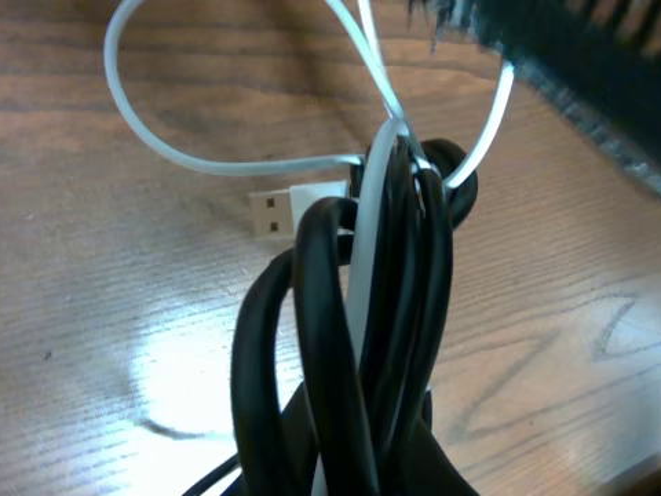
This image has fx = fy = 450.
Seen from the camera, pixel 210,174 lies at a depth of 8.7 in.
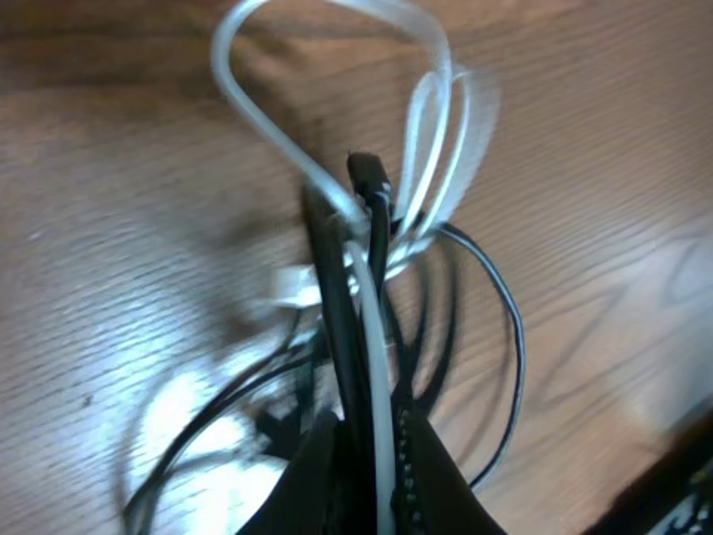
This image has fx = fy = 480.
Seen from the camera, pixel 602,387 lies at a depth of 13.4 in.
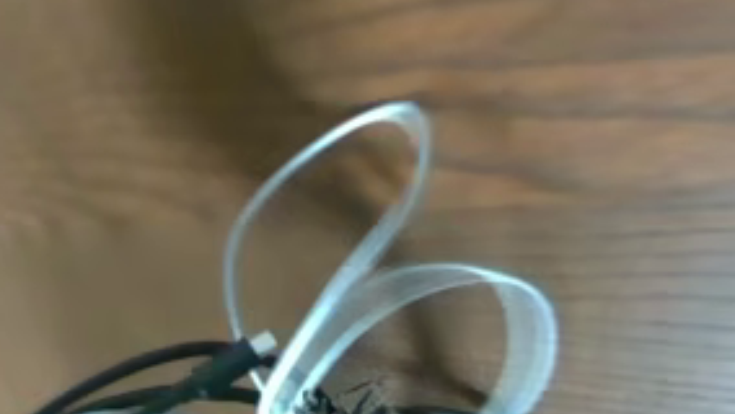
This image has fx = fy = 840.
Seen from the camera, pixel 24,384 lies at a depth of 22.4 in.
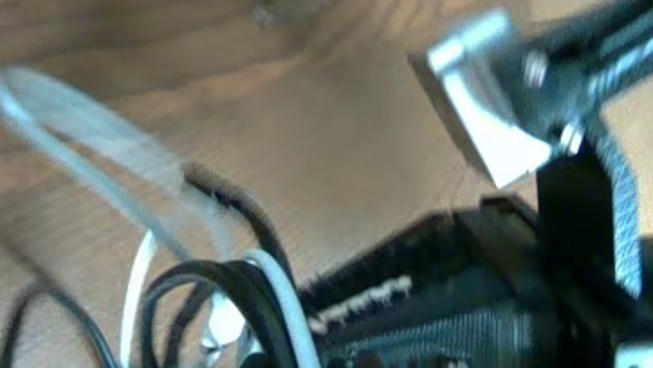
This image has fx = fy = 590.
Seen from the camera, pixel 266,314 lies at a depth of 3.5 in.
